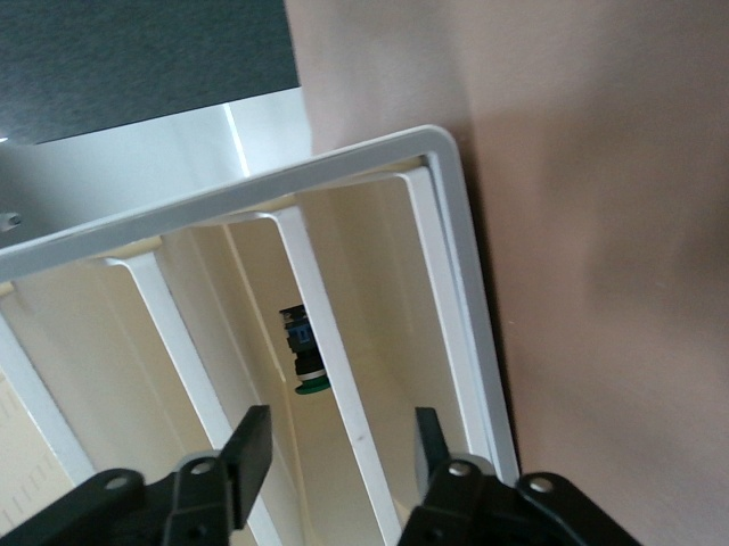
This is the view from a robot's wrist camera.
What distance separates the point at 355,39 from the camera, in centimeters?
The point at 355,39 sits about 33.0 cm away.

Not the pixel distance, the real one: how far is the green button at 302,354 from the drawer at 337,388, in centimeters?
Roughly 16.4 cm.

Estimate the camera's range to the green button at 302,354. (Unit: centimeters)
I'd say 39.2 cm.

closest to cam between the drawer at 337,388 and the point at 70,502?
The point at 70,502, it seems.

How far into the scene is the point at 169,297, counting from the camera, in centimeters?
About 19.9 cm from the camera.

In this image, which is closer: the point at 658,481 or the point at 416,200?
The point at 658,481 is closer to the camera.

dist the point at 658,481 to the point at 355,39, in centimeters?
Around 32.7 cm.

